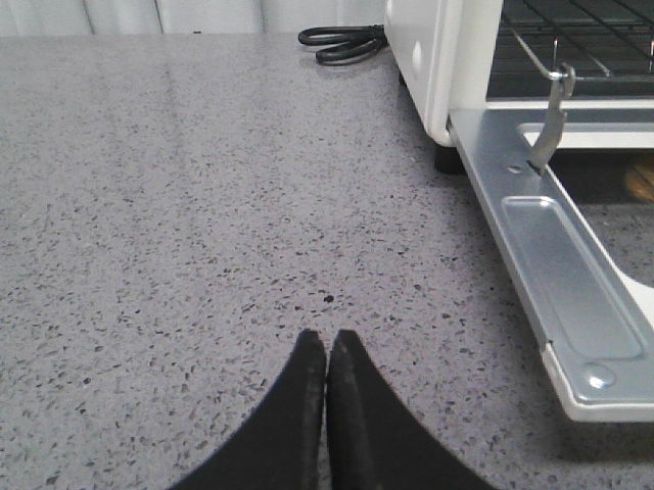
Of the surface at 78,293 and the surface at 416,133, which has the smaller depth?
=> surface at 78,293
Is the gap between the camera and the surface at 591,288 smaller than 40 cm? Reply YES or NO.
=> YES
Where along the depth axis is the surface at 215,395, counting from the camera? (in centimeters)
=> 16.2
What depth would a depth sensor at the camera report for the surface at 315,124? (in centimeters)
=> 33.9
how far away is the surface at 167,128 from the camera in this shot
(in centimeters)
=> 33.6
